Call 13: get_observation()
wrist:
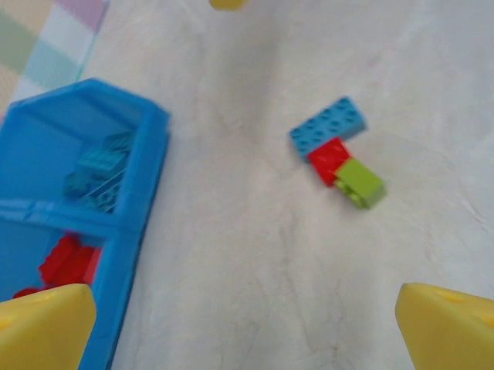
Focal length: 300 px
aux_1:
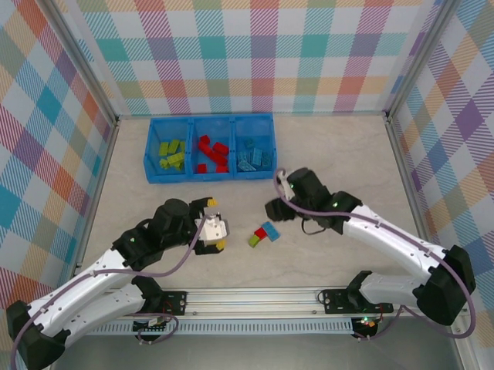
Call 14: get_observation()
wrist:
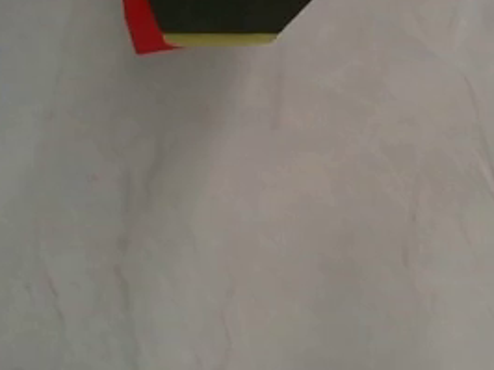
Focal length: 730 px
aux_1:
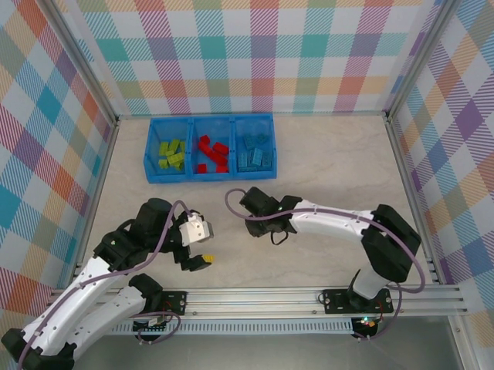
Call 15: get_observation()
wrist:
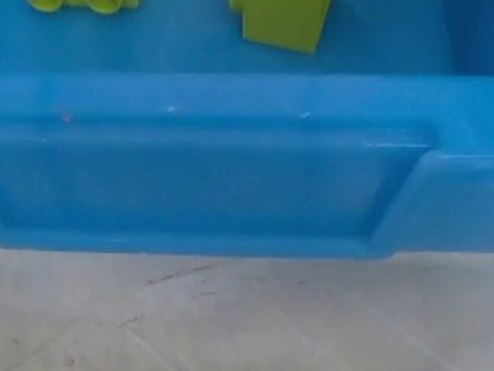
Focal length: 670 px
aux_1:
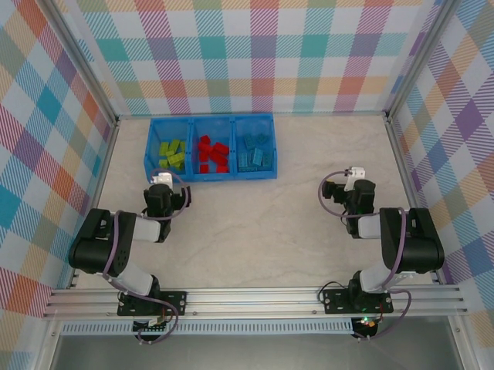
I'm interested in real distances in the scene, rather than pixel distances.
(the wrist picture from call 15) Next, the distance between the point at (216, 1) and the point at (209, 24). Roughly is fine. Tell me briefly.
1 centimeter or so.
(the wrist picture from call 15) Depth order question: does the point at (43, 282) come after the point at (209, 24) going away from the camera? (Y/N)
N.
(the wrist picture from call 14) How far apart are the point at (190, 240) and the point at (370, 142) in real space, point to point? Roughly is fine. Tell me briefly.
It comes to 8 centimeters.
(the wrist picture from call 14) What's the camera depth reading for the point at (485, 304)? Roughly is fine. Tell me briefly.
About 26 centimeters from the camera.
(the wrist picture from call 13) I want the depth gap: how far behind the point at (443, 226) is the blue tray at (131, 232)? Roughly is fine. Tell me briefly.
Close to 11 centimeters.
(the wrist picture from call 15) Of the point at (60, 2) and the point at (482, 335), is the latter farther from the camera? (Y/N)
N.
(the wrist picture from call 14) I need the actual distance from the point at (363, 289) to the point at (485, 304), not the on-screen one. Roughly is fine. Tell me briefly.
About 4 centimeters apart.
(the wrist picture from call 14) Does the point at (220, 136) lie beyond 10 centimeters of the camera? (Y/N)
Y.
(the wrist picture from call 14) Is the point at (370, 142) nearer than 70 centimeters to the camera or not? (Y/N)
Y.
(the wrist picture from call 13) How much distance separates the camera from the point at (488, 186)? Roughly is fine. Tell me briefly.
Close to 21 centimeters.
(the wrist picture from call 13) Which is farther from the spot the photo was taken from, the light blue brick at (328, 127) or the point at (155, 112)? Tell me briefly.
Probably the point at (155, 112).
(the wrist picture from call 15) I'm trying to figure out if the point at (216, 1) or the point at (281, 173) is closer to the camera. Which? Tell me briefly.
The point at (281, 173), it seems.
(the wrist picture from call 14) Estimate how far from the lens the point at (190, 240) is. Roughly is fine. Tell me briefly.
Maybe 29 centimeters.
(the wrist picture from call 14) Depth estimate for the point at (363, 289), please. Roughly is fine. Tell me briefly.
27 centimeters, roughly.
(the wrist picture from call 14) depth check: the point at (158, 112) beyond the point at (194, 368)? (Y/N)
Y.
